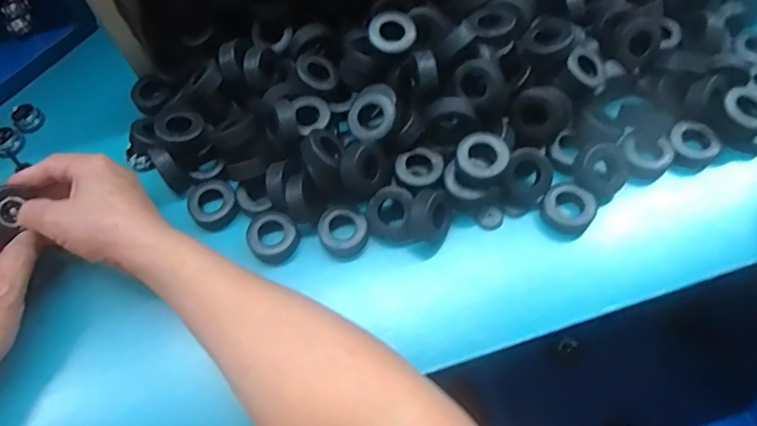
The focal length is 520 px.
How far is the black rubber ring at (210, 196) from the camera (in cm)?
41.6
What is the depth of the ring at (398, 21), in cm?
41.5
